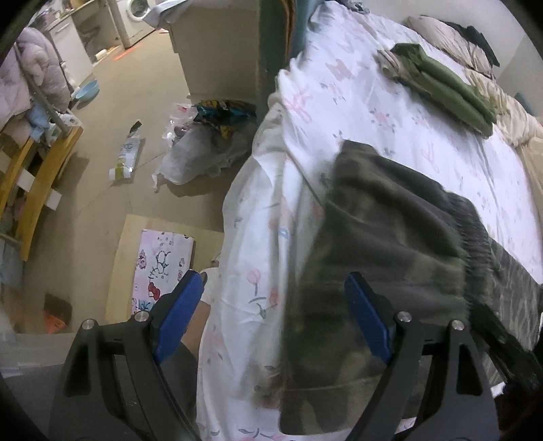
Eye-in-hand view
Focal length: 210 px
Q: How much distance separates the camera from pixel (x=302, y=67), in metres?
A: Approximately 0.268 m.
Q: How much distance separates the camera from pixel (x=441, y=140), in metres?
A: Approximately 0.283 m.
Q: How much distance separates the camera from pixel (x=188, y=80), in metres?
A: Approximately 0.639 m.
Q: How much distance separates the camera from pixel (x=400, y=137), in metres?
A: Approximately 0.265 m.
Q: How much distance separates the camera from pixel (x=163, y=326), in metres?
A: Approximately 0.065 m.
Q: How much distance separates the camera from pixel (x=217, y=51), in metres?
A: Approximately 0.484 m.
